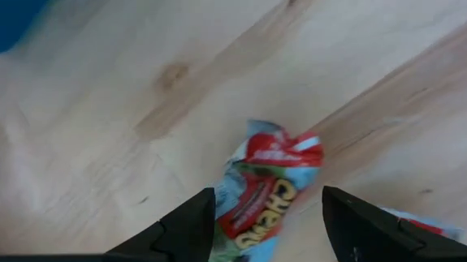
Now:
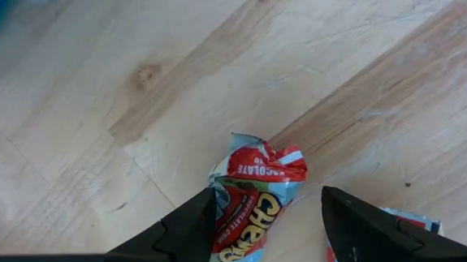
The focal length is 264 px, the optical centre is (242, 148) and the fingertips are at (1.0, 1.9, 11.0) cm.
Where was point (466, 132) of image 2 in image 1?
out of view
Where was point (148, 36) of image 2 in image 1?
[177, 38]
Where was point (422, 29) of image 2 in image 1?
[450, 38]
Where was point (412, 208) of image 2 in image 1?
[432, 214]
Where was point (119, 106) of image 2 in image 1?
[146, 105]
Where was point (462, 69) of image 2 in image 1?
out of view
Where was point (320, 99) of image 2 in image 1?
[343, 104]
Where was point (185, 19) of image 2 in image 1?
[215, 21]
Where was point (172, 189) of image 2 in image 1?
[194, 184]
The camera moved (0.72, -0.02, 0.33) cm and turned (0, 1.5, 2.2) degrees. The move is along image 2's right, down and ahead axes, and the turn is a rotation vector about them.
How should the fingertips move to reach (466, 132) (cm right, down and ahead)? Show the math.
In image 1: out of view, so can't triangulate
Estimated depth ≈ 10.5 cm
Right of the camera = (x - centre x) · depth / focal length = (466 - 242) · 10.5 / 264 = 8.9 cm
Down from the camera = (y - centre y) · depth / focal length = (132 - 148) · 10.5 / 264 = -0.6 cm
From the fingertips = (right, down, depth) - fingertips = (8.9, -0.6, 10.5) - (1.0, 1.9, 11.0) = (7.9, -2.5, -0.5) cm
If I closed now, would that point be between the fingertips? no
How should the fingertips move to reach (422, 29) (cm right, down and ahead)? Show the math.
In image 1: (450, 38)
Lens distortion: small
Without the rotation = (450, 38) rotated by (0, -1.5, -2.2) degrees = (435, 33)
Disparity in x = 435 - 422 = 13 px
Pixels from centre = 435 - 242 = 193 px
Depth = (focal length · move right - pixels from centre · move ahead) / disparity = (264 · 0.72 - 193 · 0.33) / 13 = (190.08 - 63.69) / 13 = 126.39 / 13 = 9.7 cm
Right of the camera = (x - centre x) · depth / focal length = (422 - 242) · 9.7 / 264 = 6.6 cm
Down from the camera = (y - centre y) · depth / focal length = (29 - 148) · 9.7 / 264 = -4.4 cm
From the fingertips = (right, down, depth) - fingertips = (6.6, -4.4, 9.7) - (1.0, 1.9, 11.0) = (5.6, -6.3, -1.3) cm
If I closed now, would that point be between the fingertips? no
